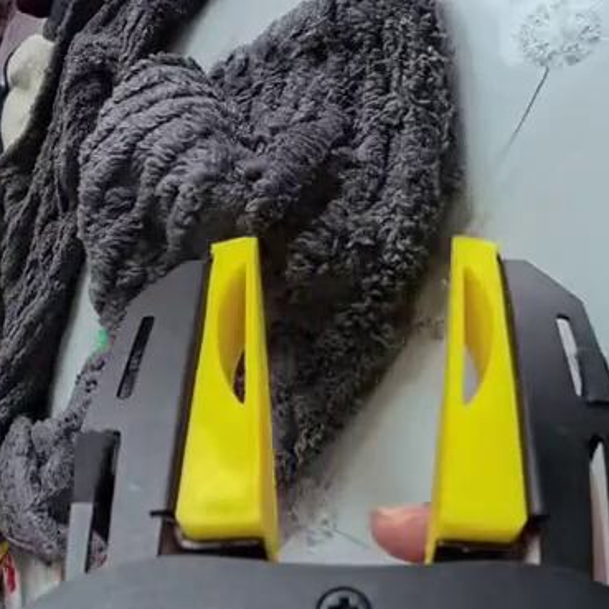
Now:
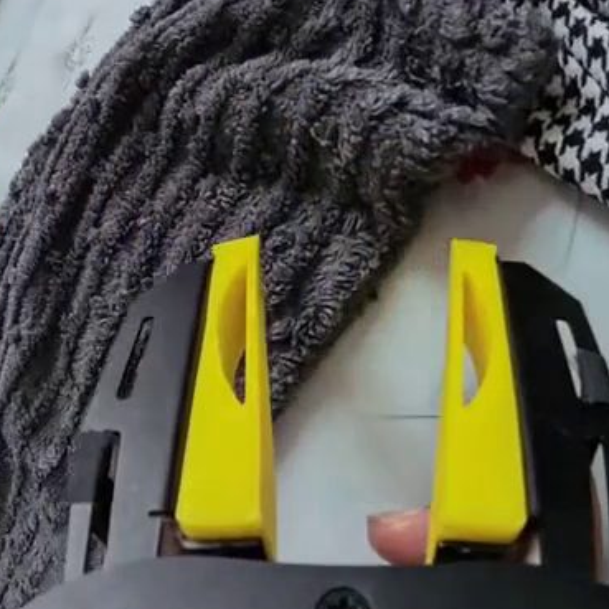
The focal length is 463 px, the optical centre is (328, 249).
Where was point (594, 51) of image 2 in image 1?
out of view
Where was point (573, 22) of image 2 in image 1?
out of view
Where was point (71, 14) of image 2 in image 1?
out of view
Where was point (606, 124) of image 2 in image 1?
out of view
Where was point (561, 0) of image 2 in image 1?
out of view
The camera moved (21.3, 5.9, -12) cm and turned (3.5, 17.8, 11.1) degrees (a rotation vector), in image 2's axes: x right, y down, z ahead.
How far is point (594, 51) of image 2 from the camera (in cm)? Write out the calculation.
Match in image 1: out of view, so can't triangulate
Estimated depth: about 15.3 cm
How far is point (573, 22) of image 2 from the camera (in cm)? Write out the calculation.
Match in image 1: out of view, so can't triangulate
Estimated depth: about 15.9 cm
